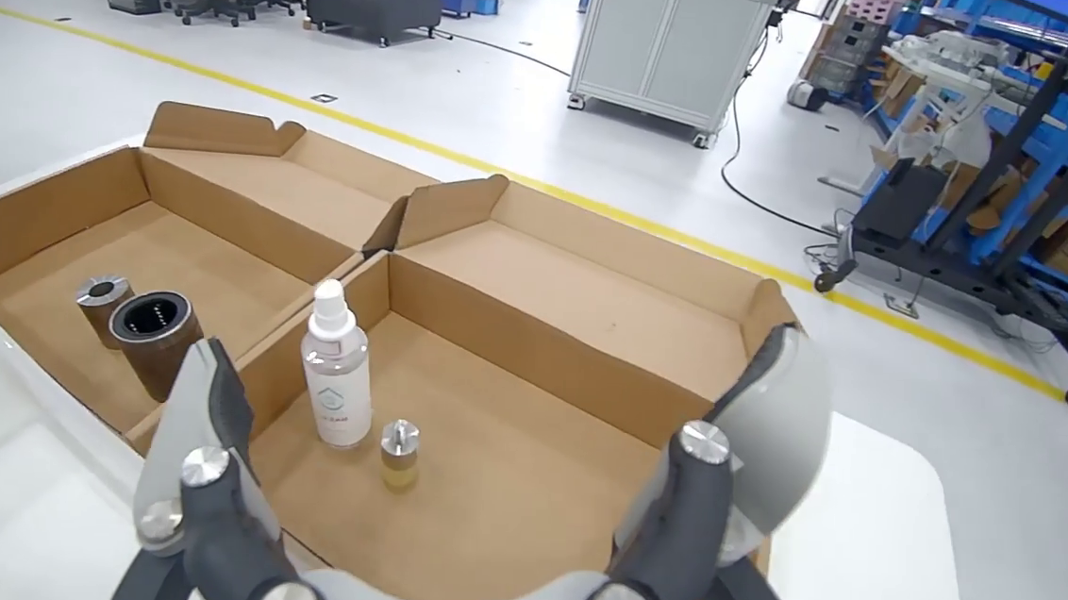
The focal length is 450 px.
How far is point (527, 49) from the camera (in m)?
3.707
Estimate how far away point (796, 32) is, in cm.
470.6
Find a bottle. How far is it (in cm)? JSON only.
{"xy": [338, 377], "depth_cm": 27.9}
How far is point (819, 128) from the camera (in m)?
3.057
